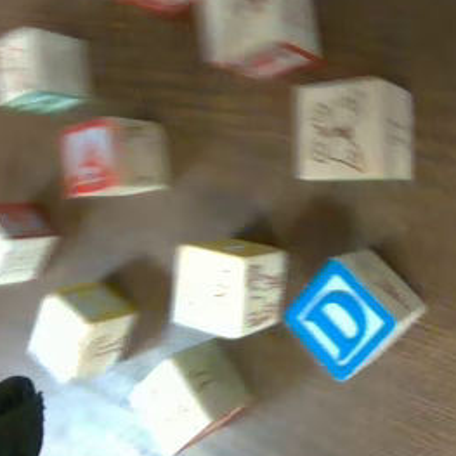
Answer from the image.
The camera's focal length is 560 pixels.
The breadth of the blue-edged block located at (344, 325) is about 0.04 m.
